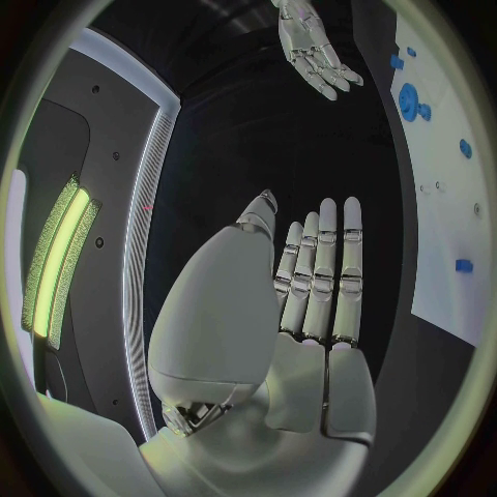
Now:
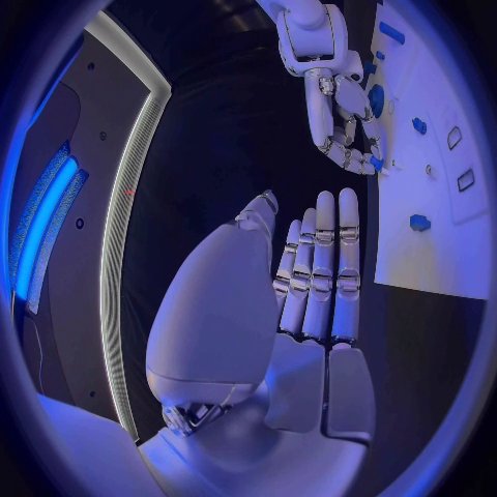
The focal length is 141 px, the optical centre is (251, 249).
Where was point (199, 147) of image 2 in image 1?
[214, 158]
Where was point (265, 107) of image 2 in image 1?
[280, 109]
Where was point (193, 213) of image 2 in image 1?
[212, 228]
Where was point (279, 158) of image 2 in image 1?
[299, 164]
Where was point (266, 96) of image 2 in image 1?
[280, 98]
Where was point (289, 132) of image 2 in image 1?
[308, 134]
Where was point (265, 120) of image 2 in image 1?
[281, 124]
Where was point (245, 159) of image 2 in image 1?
[264, 168]
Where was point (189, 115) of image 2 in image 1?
[202, 125]
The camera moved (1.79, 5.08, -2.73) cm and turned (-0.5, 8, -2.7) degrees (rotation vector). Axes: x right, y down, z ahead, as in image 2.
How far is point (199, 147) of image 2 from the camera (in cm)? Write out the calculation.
Same point in image 1: (214, 158)
Lens distortion: too large to triangulate
Depth by eye: about 83.2 cm
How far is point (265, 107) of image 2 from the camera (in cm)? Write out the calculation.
Same point in image 1: (280, 109)
Lens distortion: too large to triangulate
Depth by eye: about 70.7 cm
